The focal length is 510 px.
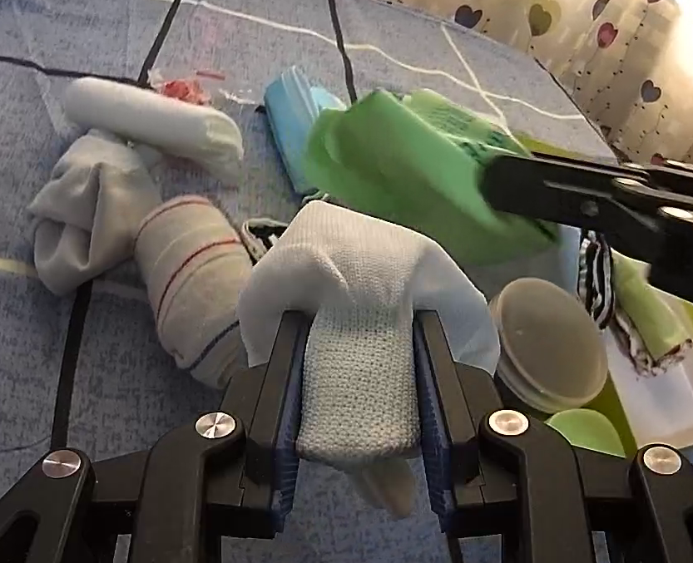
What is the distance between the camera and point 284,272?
0.114 m

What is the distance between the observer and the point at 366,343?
0.343ft

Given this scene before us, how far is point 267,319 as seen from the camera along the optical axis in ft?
0.389

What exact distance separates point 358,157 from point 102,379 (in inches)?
5.35

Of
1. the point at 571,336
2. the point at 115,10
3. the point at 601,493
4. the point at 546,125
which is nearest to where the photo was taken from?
the point at 601,493

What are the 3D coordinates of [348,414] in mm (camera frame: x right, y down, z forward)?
(0, 25, 94)

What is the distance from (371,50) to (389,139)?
1.110ft

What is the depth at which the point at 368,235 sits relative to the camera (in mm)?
120

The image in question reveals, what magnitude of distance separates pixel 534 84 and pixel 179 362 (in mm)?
572

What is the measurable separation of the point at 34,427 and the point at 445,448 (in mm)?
166

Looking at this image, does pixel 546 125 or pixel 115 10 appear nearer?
pixel 115 10

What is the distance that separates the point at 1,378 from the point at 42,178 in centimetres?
11.3

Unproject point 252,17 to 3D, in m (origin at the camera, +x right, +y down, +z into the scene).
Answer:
(-0.089, -0.242, 0.423)

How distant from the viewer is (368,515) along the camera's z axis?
0.665 ft

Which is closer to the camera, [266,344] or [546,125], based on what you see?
[266,344]

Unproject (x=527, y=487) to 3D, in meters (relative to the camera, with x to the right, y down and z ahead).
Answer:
(0.026, 0.031, 0.068)

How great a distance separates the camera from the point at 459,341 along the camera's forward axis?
0.412 ft

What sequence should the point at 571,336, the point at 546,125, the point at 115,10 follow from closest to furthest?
the point at 571,336 < the point at 115,10 < the point at 546,125

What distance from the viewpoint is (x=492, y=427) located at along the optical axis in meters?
0.081

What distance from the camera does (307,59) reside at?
408 mm

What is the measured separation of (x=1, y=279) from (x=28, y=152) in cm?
8.5

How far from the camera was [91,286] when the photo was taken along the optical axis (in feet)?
0.700

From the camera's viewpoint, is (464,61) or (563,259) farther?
(464,61)
